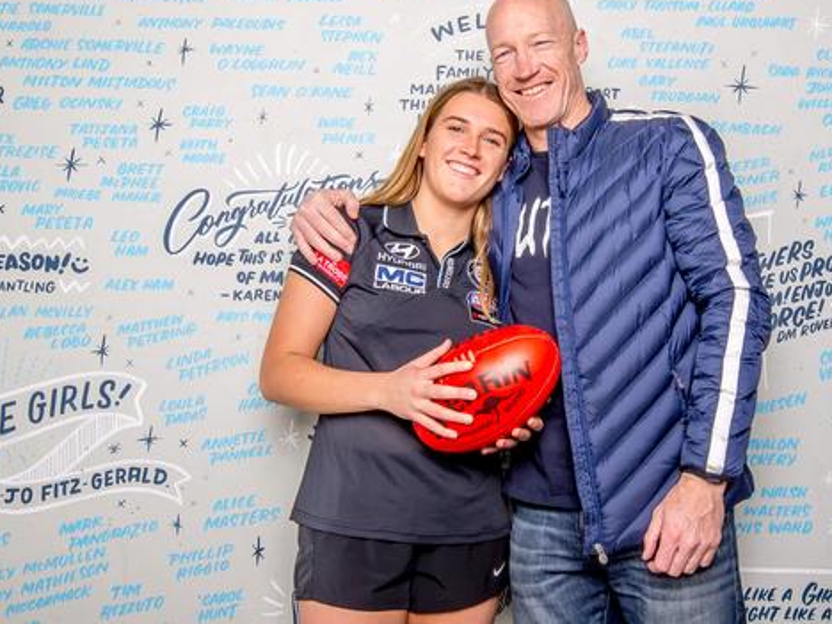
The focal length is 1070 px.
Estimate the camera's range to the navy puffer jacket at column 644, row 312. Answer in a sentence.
That's 1.80 meters.
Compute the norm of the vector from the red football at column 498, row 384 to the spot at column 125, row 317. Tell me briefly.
Estimated: 1.06 meters.
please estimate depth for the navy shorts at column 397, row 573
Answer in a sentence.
That's 1.83 meters.
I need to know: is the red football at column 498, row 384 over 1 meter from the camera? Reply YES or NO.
YES
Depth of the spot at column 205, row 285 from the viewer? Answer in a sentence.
The spot at column 205, row 285 sits about 2.35 meters away.
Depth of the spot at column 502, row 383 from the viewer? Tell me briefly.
Roughly 1.69 meters.
